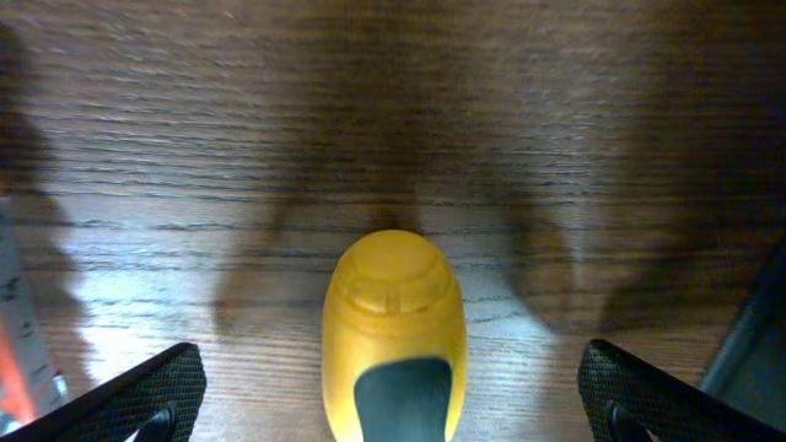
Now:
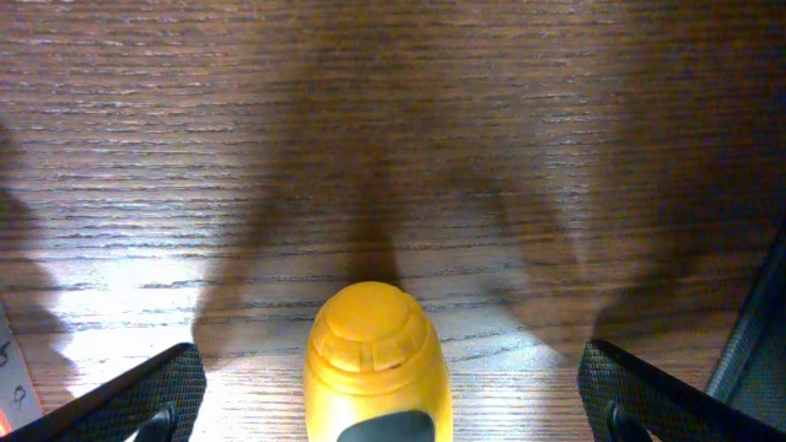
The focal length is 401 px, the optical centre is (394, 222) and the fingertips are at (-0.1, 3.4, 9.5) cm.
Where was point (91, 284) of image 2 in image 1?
[107, 222]
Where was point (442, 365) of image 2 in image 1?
[462, 317]
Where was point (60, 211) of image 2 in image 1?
[79, 143]
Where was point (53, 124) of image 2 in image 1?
[76, 48]
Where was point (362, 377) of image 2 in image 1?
[387, 318]
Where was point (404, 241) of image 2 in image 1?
[428, 195]
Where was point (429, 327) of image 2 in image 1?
[453, 276]
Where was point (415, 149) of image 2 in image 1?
[448, 99]
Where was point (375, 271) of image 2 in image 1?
[395, 225]
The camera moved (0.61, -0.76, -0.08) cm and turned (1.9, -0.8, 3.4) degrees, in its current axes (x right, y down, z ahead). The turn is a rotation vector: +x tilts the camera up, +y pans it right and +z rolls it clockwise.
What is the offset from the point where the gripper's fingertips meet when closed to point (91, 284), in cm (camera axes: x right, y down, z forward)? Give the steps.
Same point in image 1: (107, 222)
Lens distortion: small
Corrected for the turn = (107, 222) rotated by (-1.9, 0.8, -3.4) degrees = (116, 252)
Shift in y = 252 - 284 = -32 px
Pixels from centre = 252 - 222 = 30 px
Depth = (focal length * move down - pixels from centre * move ahead) / shift = (401 * (-0.76) - 30 * (-0.08)) / (-32) = (-304.76 - (-2.4)) / (-32) = -302.36 / (-32) = 9.4 cm
Right of the camera = (x - centre x) * depth / focal length = (91 - 394) * 9.4 / 401 = -7.1 cm
Down from the camera = (y - centre y) * depth / focal length = (284 - 222) * 9.4 / 401 = 1.5 cm
Offset = (right, down, depth) - fingertips = (-7.1, 1.5, 9.4) - (-0.1, 3.4, 9.5) = (-7.0, -1.9, -0.1) cm
Between the fingers? no
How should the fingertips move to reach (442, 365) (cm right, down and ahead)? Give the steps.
Same point in image 1: (462, 317)
Lens distortion: small
Corrected for the turn = (462, 317) rotated by (-1.9, 0.8, -3.4) degrees = (474, 327)
Shift in y = 327 - 365 = -38 px
Pixels from centre = 327 - 222 = 105 px
Depth = (focal length * move down - pixels from centre * move ahead) / shift = (401 * (-0.76) - 105 * (-0.08)) / (-38) = (-304.76 - (-8.4)) / (-38) = -296.36 / (-38) = 7.8 cm
Right of the camera = (x - centre x) * depth / focal length = (442 - 394) * 7.8 / 401 = 0.9 cm
Down from the camera = (y - centre y) * depth / focal length = (365 - 222) * 7.8 / 401 = 2.8 cm
Offset = (right, down, depth) - fingertips = (0.9, 2.8, 7.8) - (-0.1, 3.4, 9.5) = (1.0, -0.6, -1.7) cm
Between the fingers? maybe
